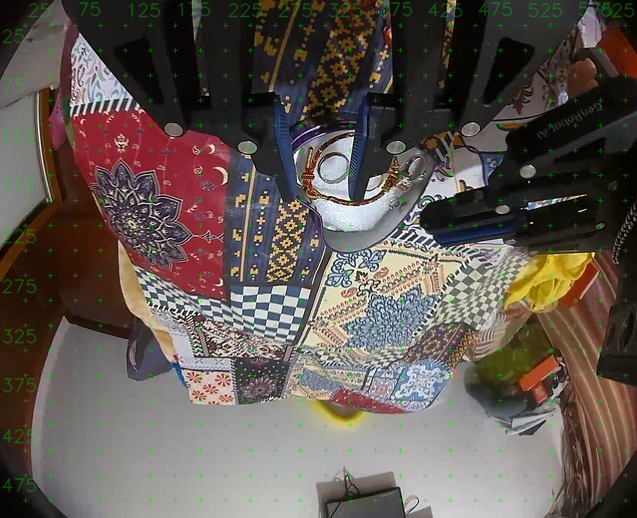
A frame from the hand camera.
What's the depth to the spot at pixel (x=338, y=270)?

245 mm

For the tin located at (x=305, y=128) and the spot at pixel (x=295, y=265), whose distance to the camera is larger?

The spot at pixel (x=295, y=265)

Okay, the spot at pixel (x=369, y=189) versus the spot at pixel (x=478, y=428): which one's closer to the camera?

The spot at pixel (x=369, y=189)

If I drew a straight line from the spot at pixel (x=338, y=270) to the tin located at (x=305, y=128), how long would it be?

146 mm

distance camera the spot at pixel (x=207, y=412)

996 mm

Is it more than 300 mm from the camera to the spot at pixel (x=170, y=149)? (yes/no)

No

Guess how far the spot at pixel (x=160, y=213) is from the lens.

163 mm

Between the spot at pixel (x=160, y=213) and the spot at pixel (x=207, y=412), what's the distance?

1306 mm

